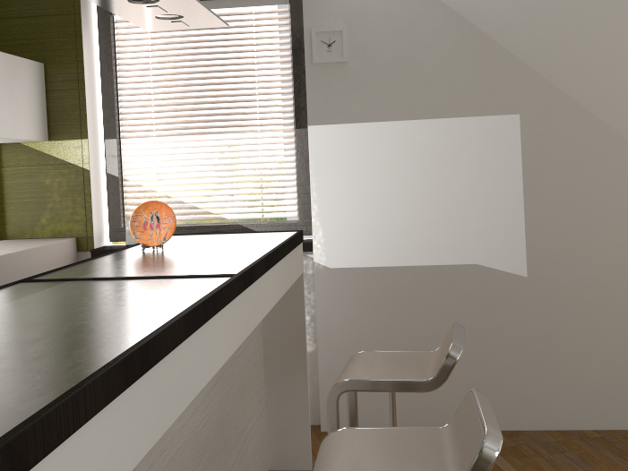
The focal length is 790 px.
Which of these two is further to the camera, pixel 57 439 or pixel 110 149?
pixel 110 149

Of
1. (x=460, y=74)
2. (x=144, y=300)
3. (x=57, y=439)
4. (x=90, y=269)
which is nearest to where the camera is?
(x=57, y=439)

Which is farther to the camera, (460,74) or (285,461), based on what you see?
(460,74)

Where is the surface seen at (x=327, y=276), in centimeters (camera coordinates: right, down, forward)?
(7, 22, 424)

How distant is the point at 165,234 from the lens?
3.08 metres

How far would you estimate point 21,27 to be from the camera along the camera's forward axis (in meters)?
4.40

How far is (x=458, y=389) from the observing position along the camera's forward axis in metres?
4.22

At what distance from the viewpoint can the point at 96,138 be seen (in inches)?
179

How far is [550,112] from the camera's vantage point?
13.2 feet

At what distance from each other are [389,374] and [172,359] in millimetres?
1171

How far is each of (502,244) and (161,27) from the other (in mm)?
2090

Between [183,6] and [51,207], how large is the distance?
219cm

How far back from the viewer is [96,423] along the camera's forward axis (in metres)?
1.19

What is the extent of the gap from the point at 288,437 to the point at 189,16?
6.59 ft

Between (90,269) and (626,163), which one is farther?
(626,163)

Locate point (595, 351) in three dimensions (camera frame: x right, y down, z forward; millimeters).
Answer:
(1452, 597, 4125)

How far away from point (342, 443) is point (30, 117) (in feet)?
9.70

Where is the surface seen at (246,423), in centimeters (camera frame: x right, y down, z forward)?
(-28, 78, 332)

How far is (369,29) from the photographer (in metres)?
4.09

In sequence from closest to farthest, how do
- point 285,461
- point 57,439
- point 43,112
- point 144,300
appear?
point 57,439 → point 144,300 → point 285,461 → point 43,112

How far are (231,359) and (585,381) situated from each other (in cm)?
205

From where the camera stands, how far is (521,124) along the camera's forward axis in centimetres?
406

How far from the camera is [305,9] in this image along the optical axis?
13.5ft
